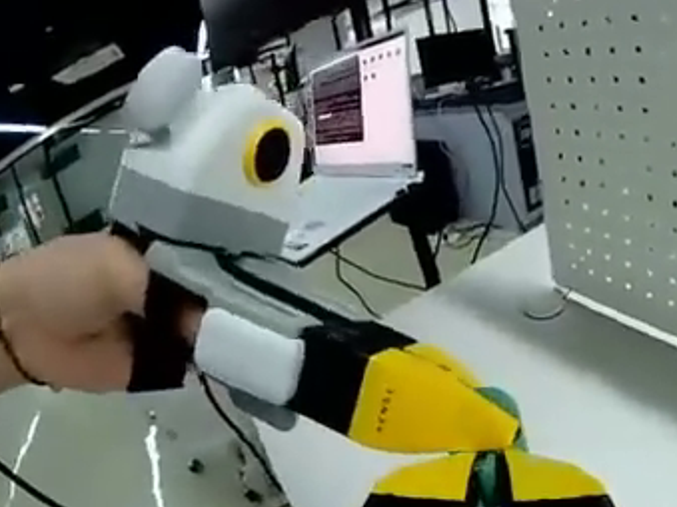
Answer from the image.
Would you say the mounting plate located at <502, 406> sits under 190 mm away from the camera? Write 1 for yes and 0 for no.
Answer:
1
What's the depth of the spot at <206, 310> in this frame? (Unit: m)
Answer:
0.132
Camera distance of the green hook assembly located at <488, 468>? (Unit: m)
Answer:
0.102
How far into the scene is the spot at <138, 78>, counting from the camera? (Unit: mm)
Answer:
149
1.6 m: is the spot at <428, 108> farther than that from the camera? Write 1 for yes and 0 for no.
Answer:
1
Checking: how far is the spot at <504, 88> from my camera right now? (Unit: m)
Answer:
2.287
